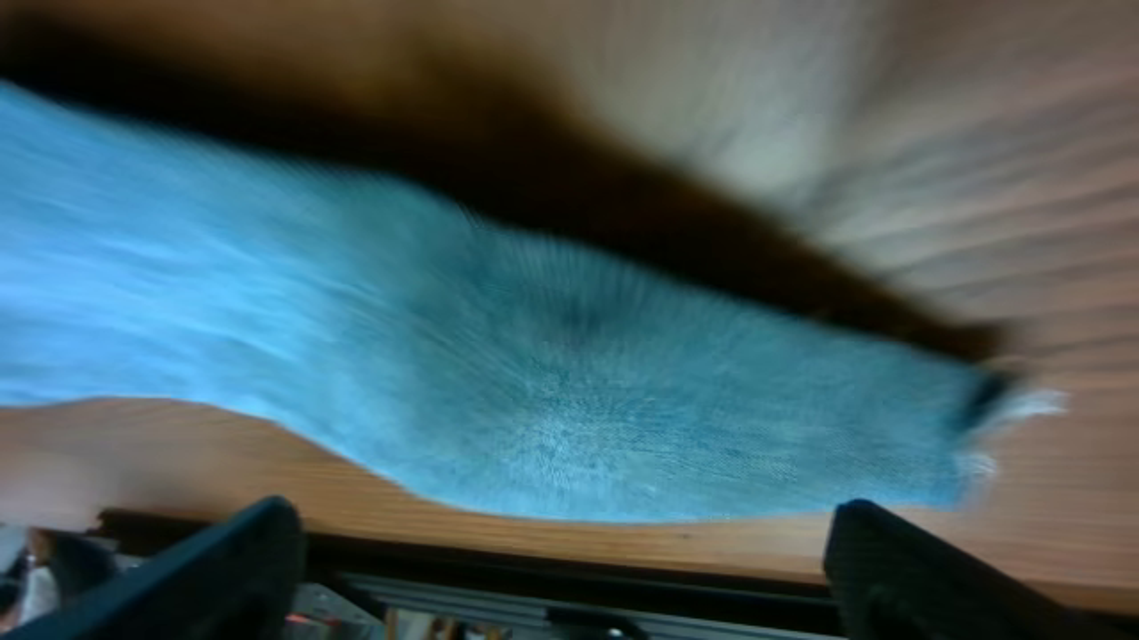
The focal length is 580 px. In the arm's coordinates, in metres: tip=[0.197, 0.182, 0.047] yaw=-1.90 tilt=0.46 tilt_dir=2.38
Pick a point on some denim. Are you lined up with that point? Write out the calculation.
Denim: pixel (673, 365)
Where the gripper would land: (616, 291)
Gap right in the picture ≈ 0.016 m
Gap up in the picture ≈ -0.021 m
Picture right, in the arm's axes = (cos(yaw), sin(yaw)) = (cos(-1.90), sin(-1.90)) = (-0.323, -0.946)
Picture up, in the arm's axes = (-sin(yaw), cos(yaw)) = (0.946, -0.323)
Move = gap right × picture right + gap up × picture up = 0.016 × (-0.323, -0.946) + (-0.021) × (0.946, -0.323) = (-0.025, -0.008) m
Target = tip + move = (0.197, 0.182) + (-0.025, -0.008) = (0.172, 0.174) m
Length of the move = √((-0.025)² + (-0.008)²) = 0.026 m
Lined up (within 0.02 m)? 0.026 ≥ 0.02, so no
